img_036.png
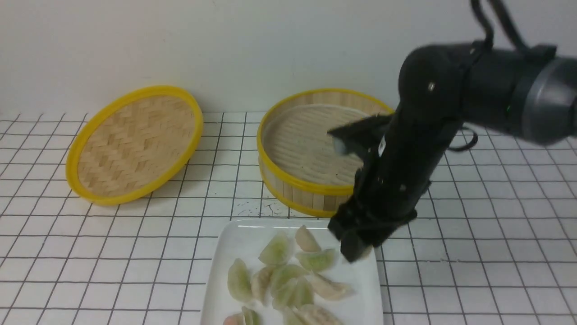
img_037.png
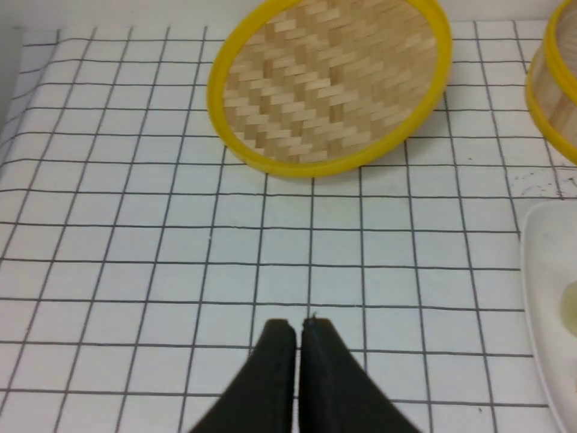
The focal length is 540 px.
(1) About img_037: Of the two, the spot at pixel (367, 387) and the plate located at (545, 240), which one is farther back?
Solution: the plate located at (545, 240)
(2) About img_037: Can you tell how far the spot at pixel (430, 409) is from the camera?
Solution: 42.0 centimetres
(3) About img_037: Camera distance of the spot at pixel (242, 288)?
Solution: 48.6 centimetres
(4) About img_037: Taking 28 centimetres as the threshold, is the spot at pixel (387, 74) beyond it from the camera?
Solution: yes
